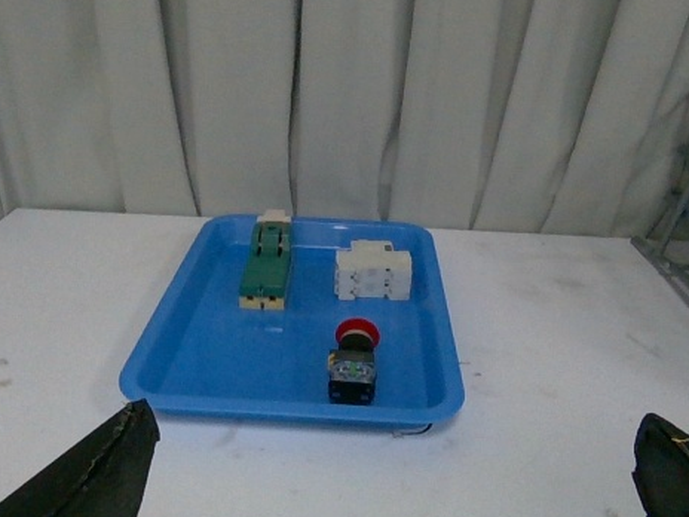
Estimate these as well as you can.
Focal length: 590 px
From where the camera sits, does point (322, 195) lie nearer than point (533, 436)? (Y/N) N
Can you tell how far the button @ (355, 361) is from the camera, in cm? Depth: 46.5 cm.
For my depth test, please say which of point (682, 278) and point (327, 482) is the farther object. Point (682, 278), it's more distant.
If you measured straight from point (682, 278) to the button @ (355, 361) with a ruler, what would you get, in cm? About 41.6 cm apart.
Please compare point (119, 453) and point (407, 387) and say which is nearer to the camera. The closer one is point (119, 453).
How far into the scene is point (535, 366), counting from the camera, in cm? Roughly 53.0 cm.
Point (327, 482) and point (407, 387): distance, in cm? I'd say 11.5 cm.
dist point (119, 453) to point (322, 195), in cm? 64.5 cm or so.
